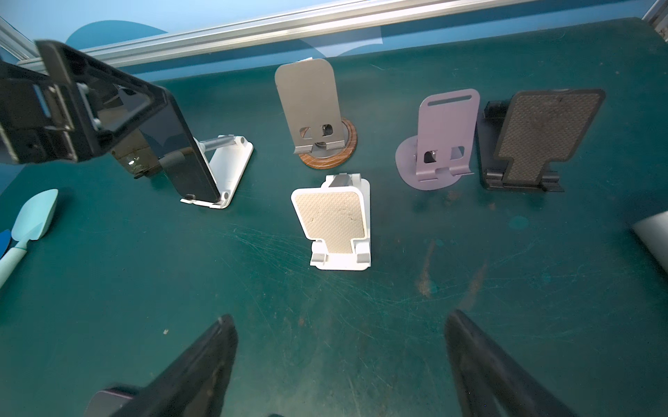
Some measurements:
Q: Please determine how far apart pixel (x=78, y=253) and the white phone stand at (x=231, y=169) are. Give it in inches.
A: It's about 10.3 in.
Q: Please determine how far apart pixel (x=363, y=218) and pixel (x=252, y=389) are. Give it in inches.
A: It's about 7.6 in.
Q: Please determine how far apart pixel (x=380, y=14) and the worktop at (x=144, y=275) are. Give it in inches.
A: It's about 19.0 in.
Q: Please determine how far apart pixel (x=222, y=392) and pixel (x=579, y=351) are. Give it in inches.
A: It's about 10.9 in.
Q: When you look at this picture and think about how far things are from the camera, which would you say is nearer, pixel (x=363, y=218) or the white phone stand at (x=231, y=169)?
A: Pixel (x=363, y=218) sits closer.
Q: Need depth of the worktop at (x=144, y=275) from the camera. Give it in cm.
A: I'd estimate 31.4 cm.
